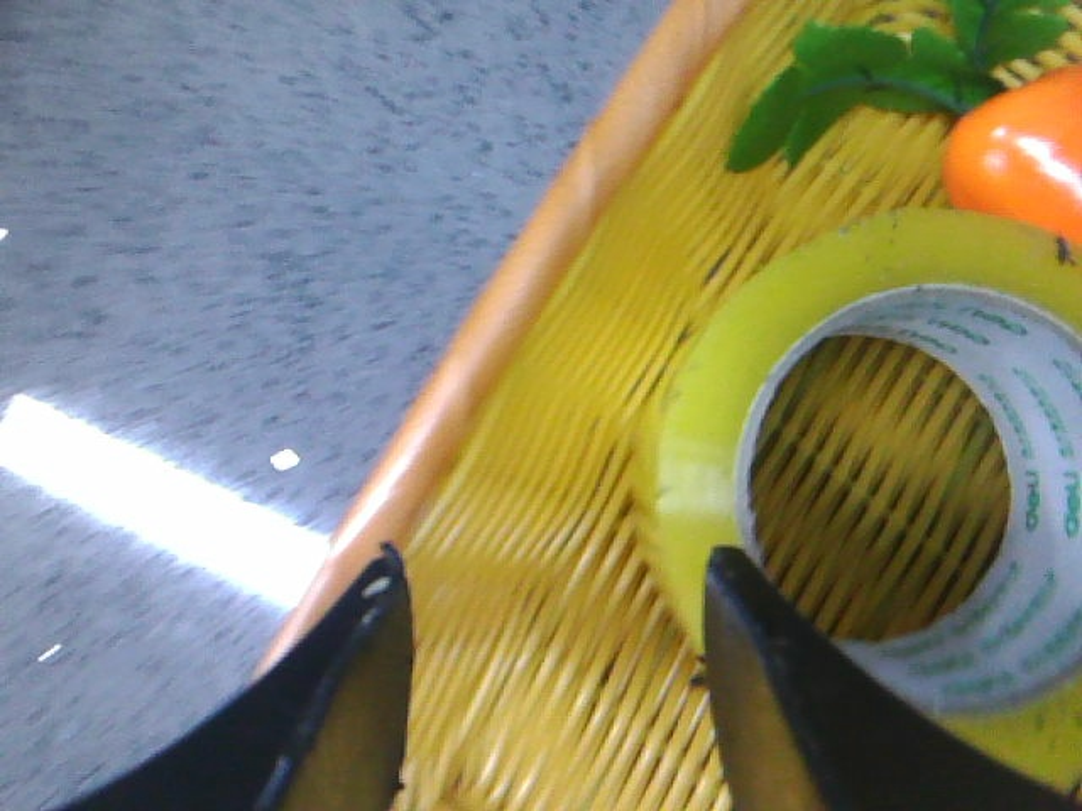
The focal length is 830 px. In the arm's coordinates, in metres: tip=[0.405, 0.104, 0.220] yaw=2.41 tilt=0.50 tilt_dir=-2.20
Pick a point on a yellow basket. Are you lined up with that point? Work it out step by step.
Yellow basket: at (562, 700)
Going straight down, the gripper lands at: (571, 564)
Error right in the picture: about -0.004 m
Error up in the picture: about -0.032 m
Picture right, in the arm's axes = (cos(yaw), sin(yaw)) = (cos(2.41), sin(2.41)) = (-0.744, 0.668)
Picture up, in the arm's axes = (-sin(yaw), cos(yaw)) = (-0.668, -0.744)
Move = error right * picture right + error up * picture up = -0.004 * (-0.744, 0.668) + (-0.032) * (-0.668, -0.744) = (0.024, 0.021) m
Target = tip + move = (0.405, 0.104) + (0.024, 0.021) = (0.429, 0.125) m
Distance to move = sqrt(0.024^2 + 0.021^2) = 0.032 m
Lined up (within 0.02 m)? 0.032 >= 0.02, so no
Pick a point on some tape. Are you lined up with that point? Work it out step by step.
Tape: at (978, 291)
Going straight down, the gripper lands at: (571, 564)
Error right in the picture: about 0.084 m
Error up in the picture: about 0.054 m
Picture right, in the arm's axes = (cos(yaw), sin(yaw)) = (cos(2.41), sin(2.41)) = (-0.744, 0.668)
Picture up, in the arm's axes = (-sin(yaw), cos(yaw)) = (-0.668, -0.744)
Move = error right * picture right + error up * picture up = 0.084 * (-0.744, 0.668) + 0.054 * (-0.668, -0.744) = (-0.099, 0.016) m
Target = tip + move = (0.405, 0.104) + (-0.099, 0.016) = (0.306, 0.120) m
Distance to move = sqrt((-0.099)^2 + 0.016^2) = 0.100 m
Lined up (within 0.02 m)? 0.100 >= 0.02, so no
